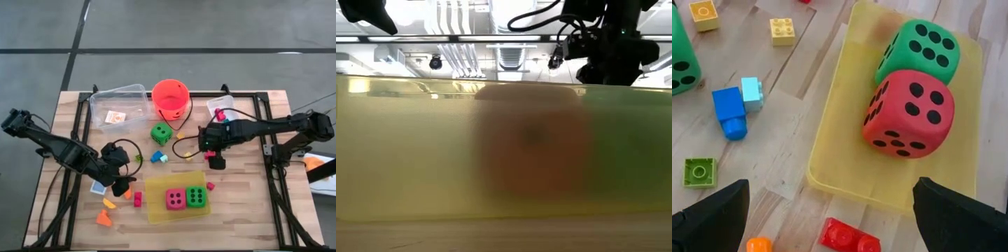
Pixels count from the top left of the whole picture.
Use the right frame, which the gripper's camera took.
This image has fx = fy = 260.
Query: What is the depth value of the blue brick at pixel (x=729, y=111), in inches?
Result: I'd say 11.7in.
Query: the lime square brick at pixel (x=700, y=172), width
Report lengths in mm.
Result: I'd estimate 34mm.
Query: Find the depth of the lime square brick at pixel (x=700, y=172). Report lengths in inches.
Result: That's 11.2in.
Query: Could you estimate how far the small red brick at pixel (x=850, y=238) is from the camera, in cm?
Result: Estimated at 27.1cm.
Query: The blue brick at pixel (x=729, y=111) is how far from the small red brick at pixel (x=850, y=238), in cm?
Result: ~19.6cm
